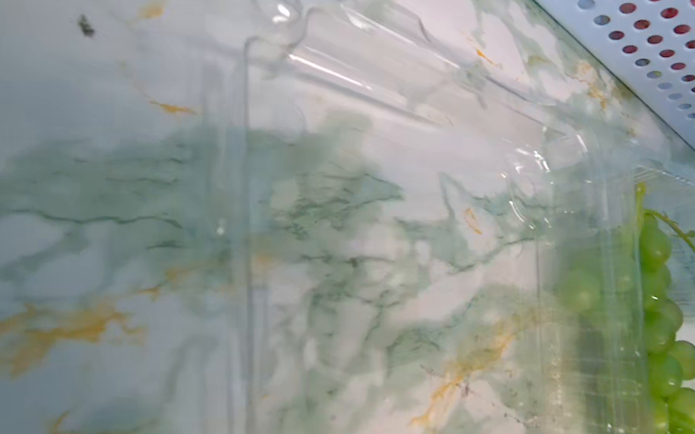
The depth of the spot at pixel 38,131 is 133 mm.
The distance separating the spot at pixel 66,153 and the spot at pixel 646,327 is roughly 217 mm.
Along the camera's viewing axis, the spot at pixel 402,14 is 190 mm out.
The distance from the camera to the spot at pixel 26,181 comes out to 130 mm.
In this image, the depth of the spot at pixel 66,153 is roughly 134 mm.
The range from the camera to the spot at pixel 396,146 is 179 mm.
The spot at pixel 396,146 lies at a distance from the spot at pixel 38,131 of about 96 mm.
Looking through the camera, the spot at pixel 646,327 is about 192 mm away.
